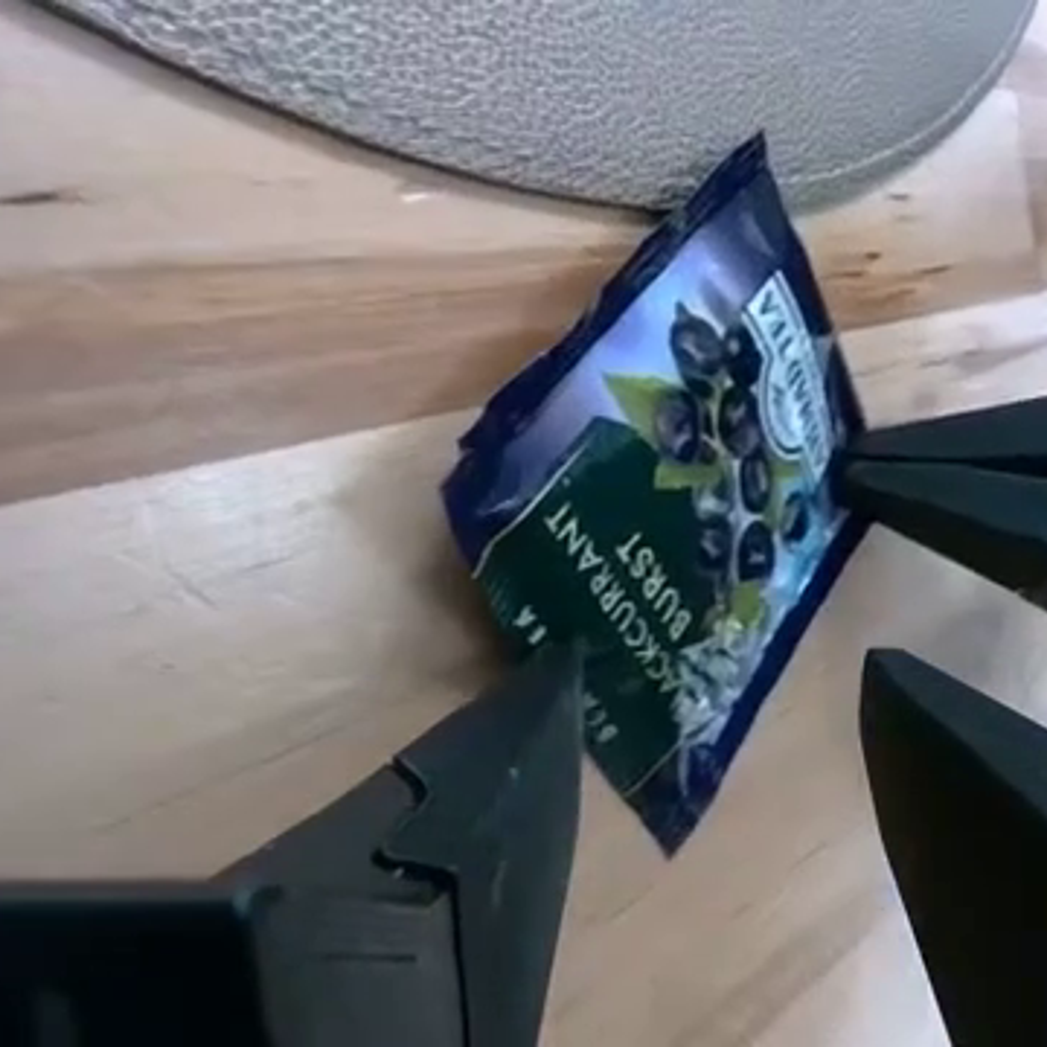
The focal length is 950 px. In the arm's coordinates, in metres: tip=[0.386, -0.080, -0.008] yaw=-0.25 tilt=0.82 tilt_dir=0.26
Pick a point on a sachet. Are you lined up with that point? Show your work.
Sachet: at (664, 554)
Going straight down, the gripper lands at: (642, 681)
Gap right in the image ≈ 0.002 m
Gap up in the image ≈ 0.017 m
Image right, in the arm's axes = (cos(yaw), sin(yaw)) = (cos(-0.25), sin(-0.25)) = (0.969, -0.247)
Image up, in the arm's axes = (-sin(yaw), cos(yaw)) = (0.247, 0.969)
Move = gap right × image right + gap up × image up = 0.002 × (0.969, -0.247) + 0.017 × (0.247, 0.969) = (0.006, 0.016) m
Goal = tip + move = (0.386, -0.080) + (0.006, 0.016) = (0.392, -0.064) m
Distance to move = √(0.006² + 0.016²) = 0.017 m
Lined up (within 0.02 m)? 0.017 < 0.02, so yes
